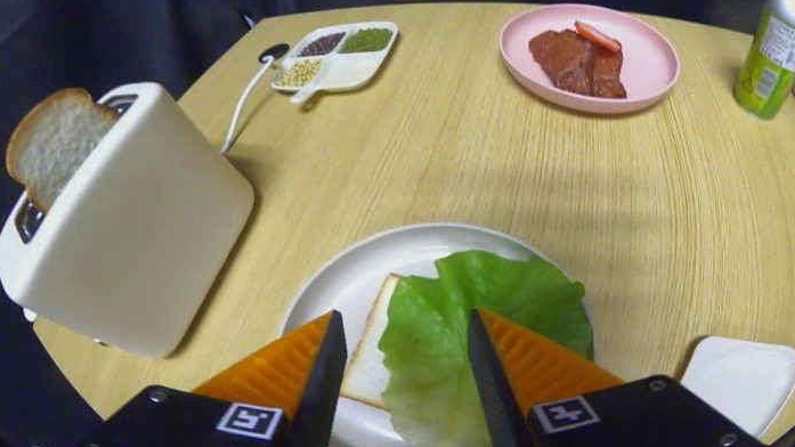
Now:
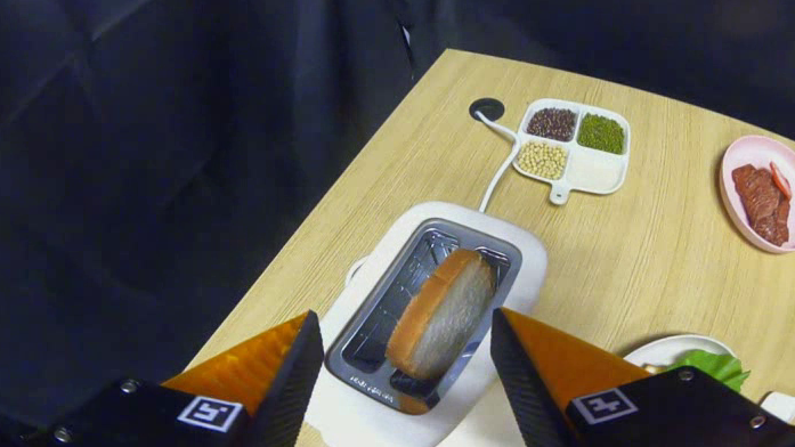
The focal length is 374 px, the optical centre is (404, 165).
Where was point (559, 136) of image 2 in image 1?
[323, 52]
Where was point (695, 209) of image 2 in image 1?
[473, 85]
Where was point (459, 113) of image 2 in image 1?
[250, 61]
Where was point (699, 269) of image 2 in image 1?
[479, 144]
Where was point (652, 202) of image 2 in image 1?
[415, 88]
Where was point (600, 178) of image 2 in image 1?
[353, 75]
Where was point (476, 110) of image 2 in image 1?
[266, 55]
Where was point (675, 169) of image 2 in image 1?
[452, 53]
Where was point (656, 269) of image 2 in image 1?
[413, 151]
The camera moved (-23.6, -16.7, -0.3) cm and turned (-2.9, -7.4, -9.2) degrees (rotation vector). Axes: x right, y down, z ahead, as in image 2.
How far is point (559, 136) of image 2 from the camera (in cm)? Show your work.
In image 1: (323, 52)
Lens distortion: too large to triangulate
Depth ≈ 49.4 cm
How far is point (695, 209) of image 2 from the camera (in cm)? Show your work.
In image 1: (473, 85)
Lens distortion: too large to triangulate
Depth ≈ 37.5 cm
